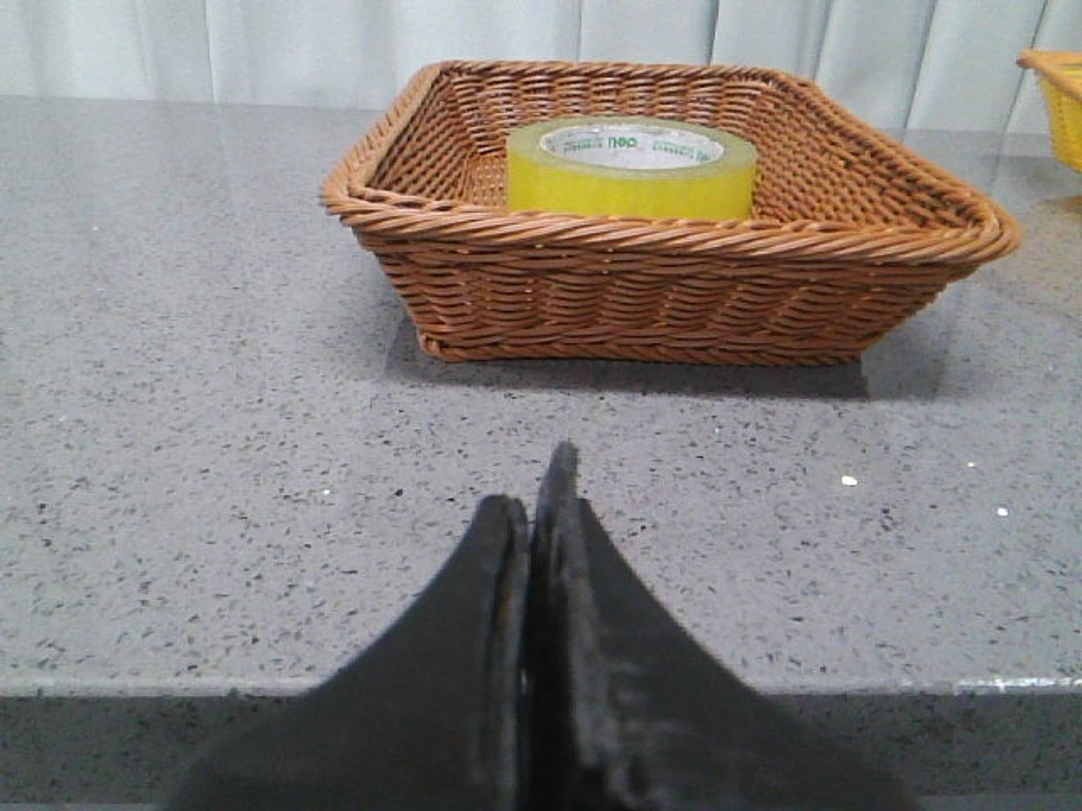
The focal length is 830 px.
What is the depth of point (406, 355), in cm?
32.0
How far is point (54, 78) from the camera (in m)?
0.712
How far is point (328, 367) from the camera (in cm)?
31.0
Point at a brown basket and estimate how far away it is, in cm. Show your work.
Position in the image: (678, 288)
Endpoints: (326, 208), (1009, 217)
Size in the image = √((1009 - 326)² + (217 - 208)²) = 683 px
True size ≈ 23.1 cm
Distance = focal length · true size / size in the image = 830 · 23.1 / 683 = 28.1 cm
